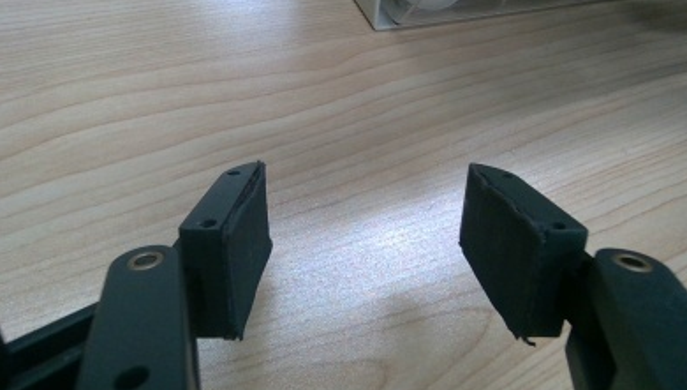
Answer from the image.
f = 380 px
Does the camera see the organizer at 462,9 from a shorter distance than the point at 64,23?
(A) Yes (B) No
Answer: B
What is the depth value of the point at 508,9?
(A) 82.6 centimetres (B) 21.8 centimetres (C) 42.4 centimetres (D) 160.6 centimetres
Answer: B
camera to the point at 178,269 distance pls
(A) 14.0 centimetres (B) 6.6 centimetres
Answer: B
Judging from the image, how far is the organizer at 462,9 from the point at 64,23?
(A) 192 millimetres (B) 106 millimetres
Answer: A
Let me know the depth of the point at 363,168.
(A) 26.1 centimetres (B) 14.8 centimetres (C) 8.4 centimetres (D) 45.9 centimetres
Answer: B
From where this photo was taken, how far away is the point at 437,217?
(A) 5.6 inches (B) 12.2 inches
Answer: A
